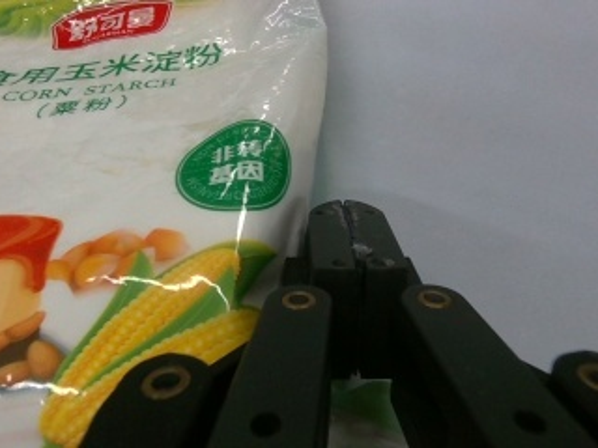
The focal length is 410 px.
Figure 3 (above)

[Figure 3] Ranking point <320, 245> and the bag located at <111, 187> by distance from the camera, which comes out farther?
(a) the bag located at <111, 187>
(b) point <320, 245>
a
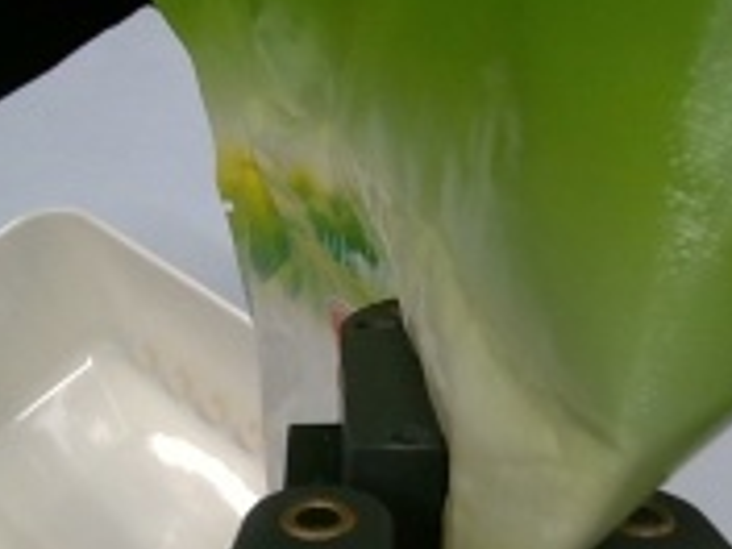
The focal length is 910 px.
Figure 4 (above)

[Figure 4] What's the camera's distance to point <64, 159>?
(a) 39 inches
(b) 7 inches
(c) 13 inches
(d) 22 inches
d
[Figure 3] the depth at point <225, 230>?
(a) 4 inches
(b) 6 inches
a
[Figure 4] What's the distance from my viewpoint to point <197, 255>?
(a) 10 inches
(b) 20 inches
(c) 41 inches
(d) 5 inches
b
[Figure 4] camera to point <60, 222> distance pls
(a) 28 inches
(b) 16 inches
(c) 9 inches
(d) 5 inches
b
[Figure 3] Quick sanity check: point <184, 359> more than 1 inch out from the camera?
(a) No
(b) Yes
b
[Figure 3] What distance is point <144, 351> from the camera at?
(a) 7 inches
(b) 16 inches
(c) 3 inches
c
